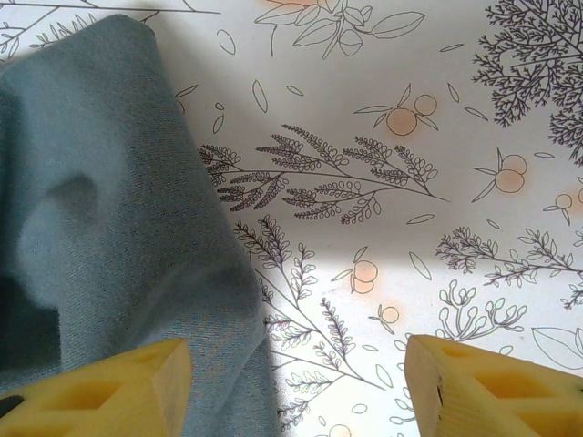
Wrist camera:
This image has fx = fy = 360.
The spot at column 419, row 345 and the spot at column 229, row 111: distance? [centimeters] distance from the spot at column 419, row 345 to the spot at column 229, row 111 is roughly 10.6 centimeters
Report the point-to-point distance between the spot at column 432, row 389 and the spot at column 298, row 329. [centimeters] The segment joining the spot at column 432, row 389 and the spot at column 298, row 329 has a length of 7.2 centimeters.
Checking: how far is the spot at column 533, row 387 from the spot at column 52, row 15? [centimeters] The 3D distance between the spot at column 533, row 387 and the spot at column 52, row 15 comes to 19.4 centimeters.
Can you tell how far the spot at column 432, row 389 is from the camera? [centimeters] From where the picture was taken, the spot at column 432, row 389 is about 7.8 centimeters away.
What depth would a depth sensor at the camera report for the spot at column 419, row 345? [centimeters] The camera depth at the spot at column 419, row 345 is 8.4 centimeters.
